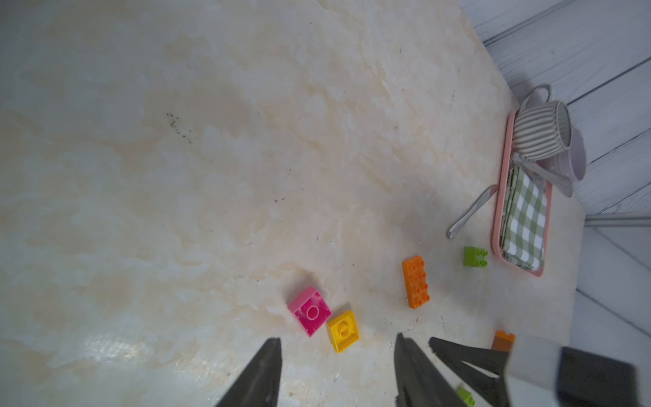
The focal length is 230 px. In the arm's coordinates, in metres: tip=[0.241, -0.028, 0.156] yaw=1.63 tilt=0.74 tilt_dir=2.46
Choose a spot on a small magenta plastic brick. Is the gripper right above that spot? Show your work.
Small magenta plastic brick: at (310, 310)
Where the gripper would land: (254, 278)
Offset right in the image ≈ 0.053 m
Offset up in the image ≈ -0.033 m
Image right, in the arm's axes = (cos(yaw), sin(yaw)) = (cos(1.63), sin(1.63)) = (-0.059, 0.998)
Image up, in the arm's axes = (-sin(yaw), cos(yaw)) = (-0.998, -0.059)
Move = offset right × image right + offset up × image up = 0.053 × (-0.059, 0.998) + (-0.033) × (-0.998, -0.059) = (0.030, 0.055) m
New position = tip + move = (0.241, -0.028) + (0.030, 0.055) = (0.271, 0.027) m
Distance to move = √(0.030² + 0.055²) = 0.063 m
Lined up (within 0.02 m)? 0.063 ≥ 0.02, so no
